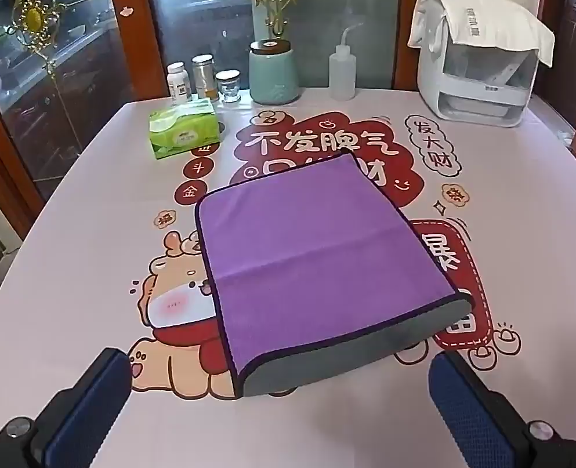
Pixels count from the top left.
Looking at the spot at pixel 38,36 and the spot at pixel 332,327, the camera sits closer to the spot at pixel 332,327.
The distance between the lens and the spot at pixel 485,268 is 44.7 cm.
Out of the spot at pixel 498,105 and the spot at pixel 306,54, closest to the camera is the spot at pixel 498,105.
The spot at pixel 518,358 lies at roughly 35.2 cm from the camera.
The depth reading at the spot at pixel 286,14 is 75.0 cm.
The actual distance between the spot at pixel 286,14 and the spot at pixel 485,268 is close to 70.7 cm.
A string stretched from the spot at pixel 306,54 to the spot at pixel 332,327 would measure 70.6 cm.
